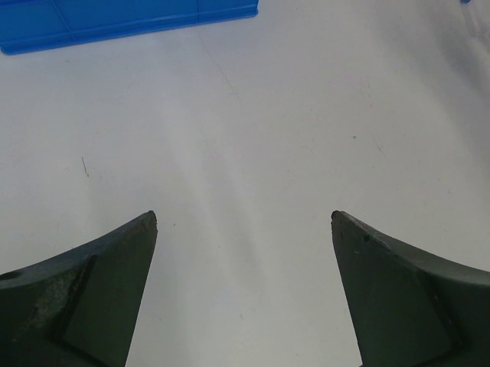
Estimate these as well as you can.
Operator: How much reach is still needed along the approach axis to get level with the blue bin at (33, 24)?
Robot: 0.281 metres
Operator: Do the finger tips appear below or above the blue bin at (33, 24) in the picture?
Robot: Below
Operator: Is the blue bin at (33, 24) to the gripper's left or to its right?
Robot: Left
